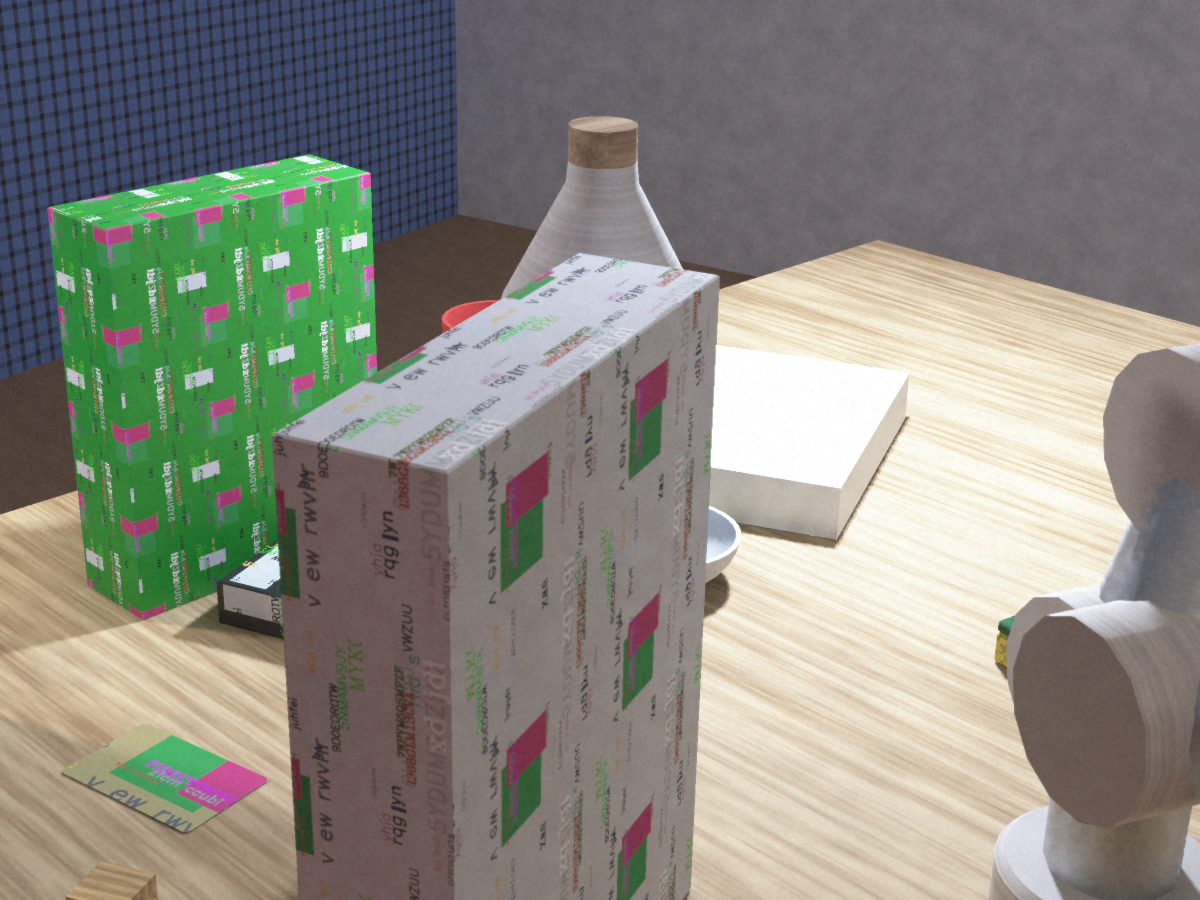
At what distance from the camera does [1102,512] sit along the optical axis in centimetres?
114.9

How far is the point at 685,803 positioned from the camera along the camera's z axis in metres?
0.753

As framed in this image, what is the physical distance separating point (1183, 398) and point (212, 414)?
1.840ft

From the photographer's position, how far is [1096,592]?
2.280ft

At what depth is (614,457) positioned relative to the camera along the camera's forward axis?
610 millimetres

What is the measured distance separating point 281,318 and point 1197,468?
0.556m

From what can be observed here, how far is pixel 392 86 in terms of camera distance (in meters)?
4.662

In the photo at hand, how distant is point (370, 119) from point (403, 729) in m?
4.217

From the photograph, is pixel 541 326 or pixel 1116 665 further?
pixel 541 326

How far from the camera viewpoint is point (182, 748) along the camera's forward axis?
876 mm

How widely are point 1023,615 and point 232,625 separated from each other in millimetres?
465

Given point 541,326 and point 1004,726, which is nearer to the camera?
point 541,326

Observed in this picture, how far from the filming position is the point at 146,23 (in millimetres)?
3909

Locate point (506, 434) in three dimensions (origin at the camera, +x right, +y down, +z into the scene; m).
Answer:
(-0.028, -0.005, 0.530)

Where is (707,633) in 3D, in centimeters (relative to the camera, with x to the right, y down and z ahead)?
(6.0, 10.2, 99.3)

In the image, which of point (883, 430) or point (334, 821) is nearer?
point (334, 821)

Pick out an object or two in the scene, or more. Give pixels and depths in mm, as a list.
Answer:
- box (204, 359): 972 mm

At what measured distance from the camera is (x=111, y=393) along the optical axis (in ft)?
3.108
